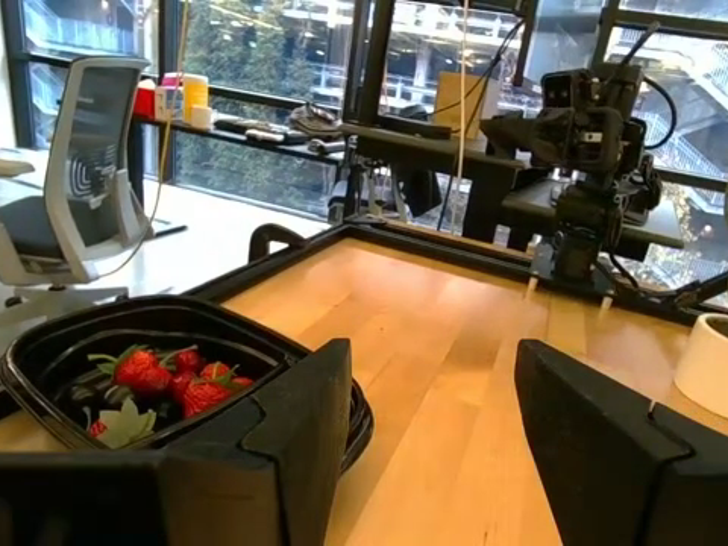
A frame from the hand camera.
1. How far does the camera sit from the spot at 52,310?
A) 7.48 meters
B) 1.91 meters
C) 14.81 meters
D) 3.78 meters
B) 1.91 meters
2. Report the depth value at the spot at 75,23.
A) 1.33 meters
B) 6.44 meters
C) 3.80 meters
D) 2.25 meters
C) 3.80 meters
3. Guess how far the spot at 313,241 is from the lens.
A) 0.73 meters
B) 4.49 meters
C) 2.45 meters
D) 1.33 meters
A) 0.73 meters
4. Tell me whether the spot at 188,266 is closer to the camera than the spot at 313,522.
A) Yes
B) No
B) No
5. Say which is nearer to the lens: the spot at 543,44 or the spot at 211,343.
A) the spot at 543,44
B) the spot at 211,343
B) the spot at 211,343
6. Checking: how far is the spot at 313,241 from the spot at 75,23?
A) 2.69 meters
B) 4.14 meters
B) 4.14 meters
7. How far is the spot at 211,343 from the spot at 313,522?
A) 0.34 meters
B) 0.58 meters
A) 0.34 meters
